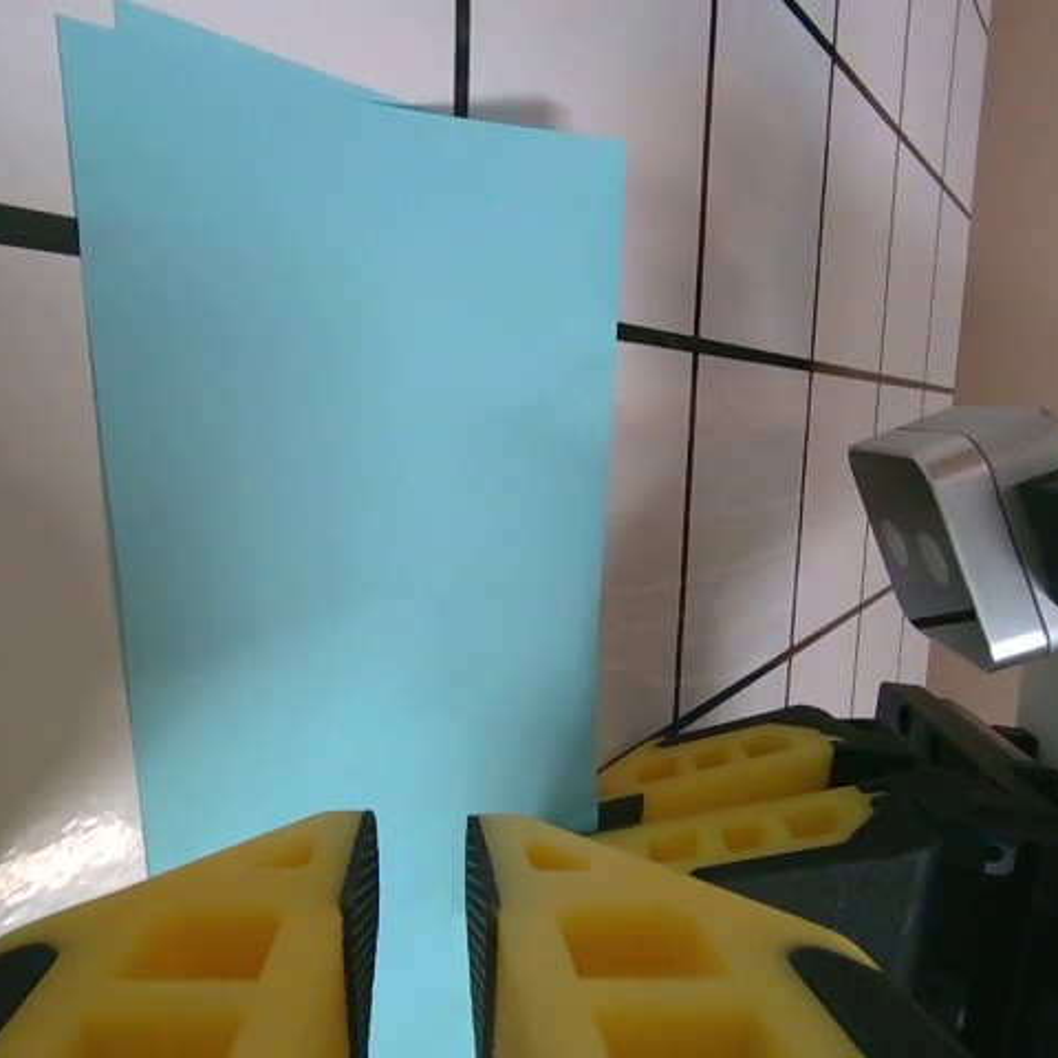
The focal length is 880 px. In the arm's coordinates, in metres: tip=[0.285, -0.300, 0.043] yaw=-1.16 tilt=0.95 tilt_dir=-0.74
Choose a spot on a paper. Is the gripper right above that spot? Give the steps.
Paper: pixel (351, 488)
Where the gripper would land: (218, 774)
Gap right in the image: about 0.025 m
Gap up in the image: about 0.036 m
Image right, in the arm's axes = (cos(yaw), sin(yaw)) = (cos(-1.16), sin(-1.16)) = (0.399, -0.917)
Image up, in the arm's axes = (-sin(yaw), cos(yaw)) = (0.917, 0.399)
Move = gap right * image right + gap up * image up = 0.025 * (0.399, -0.917) + 0.036 * (0.917, 0.399) = (0.043, -0.009) m
Goal = tip + move = (0.285, -0.300) + (0.043, -0.009) = (0.328, -0.309) m
Length of the move = sqrt(0.043^2 + (-0.009)^2) = 0.044 m
Lined up (within 0.02 m)? 0.044 >= 0.02, so no
